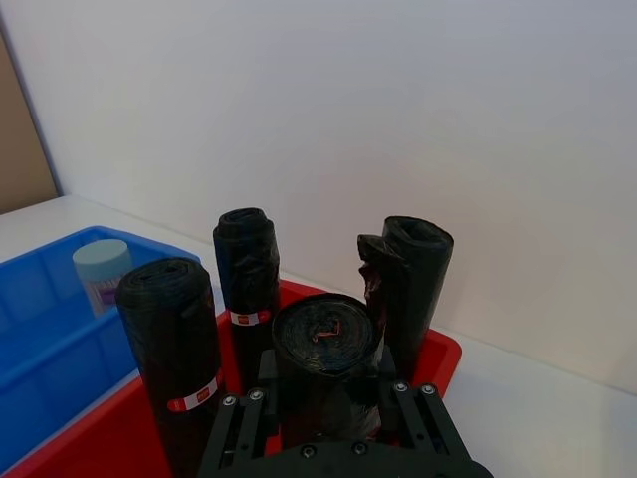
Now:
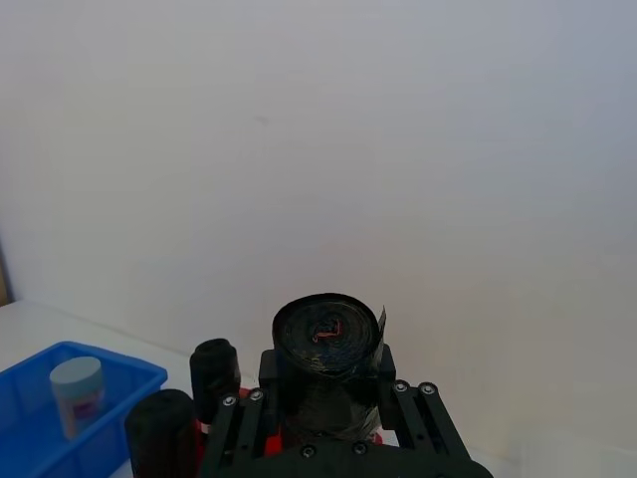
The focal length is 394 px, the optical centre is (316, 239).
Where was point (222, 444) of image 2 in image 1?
on the gripper
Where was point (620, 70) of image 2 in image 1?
out of view
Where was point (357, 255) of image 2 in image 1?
[438, 116]
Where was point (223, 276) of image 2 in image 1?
[266, 156]
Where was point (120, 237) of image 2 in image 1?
[153, 116]
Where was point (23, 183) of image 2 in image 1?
[51, 60]
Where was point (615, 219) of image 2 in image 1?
out of view
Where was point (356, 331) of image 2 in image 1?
on the gripper
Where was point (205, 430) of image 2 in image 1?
[235, 320]
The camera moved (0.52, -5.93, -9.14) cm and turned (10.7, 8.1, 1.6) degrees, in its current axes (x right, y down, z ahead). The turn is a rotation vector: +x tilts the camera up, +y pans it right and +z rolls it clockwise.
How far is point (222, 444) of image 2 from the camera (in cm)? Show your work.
In image 1: it moves with the camera, so can't triangulate
Estimated depth: about 12.0 cm
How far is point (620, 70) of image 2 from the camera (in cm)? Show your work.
In image 1: out of view, so can't triangulate
Estimated depth: about 29.8 cm
